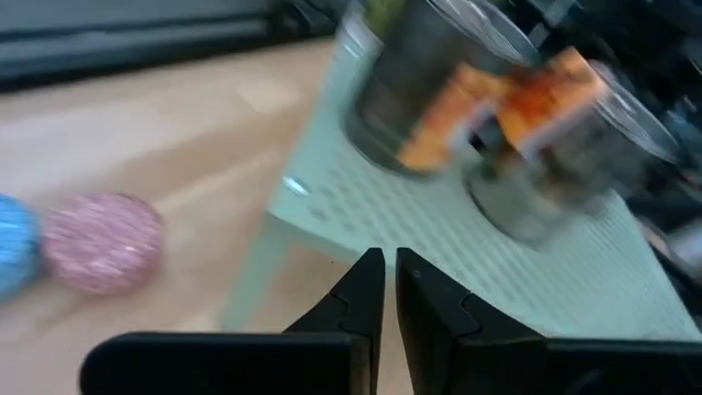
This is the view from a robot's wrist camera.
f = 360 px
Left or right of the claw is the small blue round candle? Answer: left
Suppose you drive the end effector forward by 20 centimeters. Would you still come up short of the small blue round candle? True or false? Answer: false
